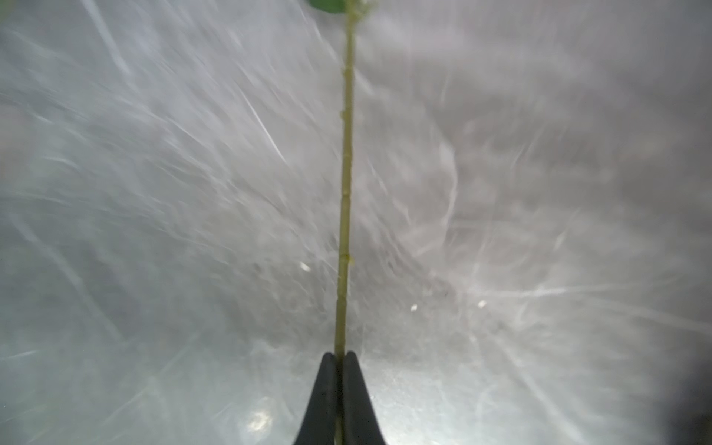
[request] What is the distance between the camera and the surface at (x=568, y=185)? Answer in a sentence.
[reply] It's 15.8 cm away.
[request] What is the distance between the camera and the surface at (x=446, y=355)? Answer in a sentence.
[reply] It's 14.2 cm away.
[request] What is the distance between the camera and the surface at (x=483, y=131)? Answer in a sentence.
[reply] It's 16.7 cm away.
